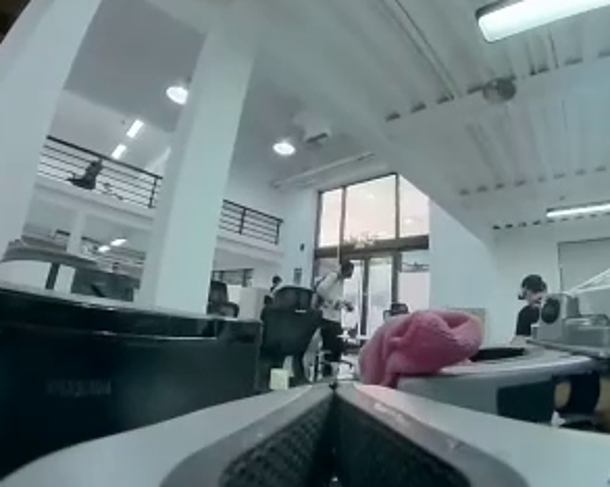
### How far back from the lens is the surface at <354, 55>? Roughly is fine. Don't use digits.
six feet

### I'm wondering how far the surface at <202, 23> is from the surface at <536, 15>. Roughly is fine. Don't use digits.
six feet

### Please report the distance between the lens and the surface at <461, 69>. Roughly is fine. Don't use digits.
six feet

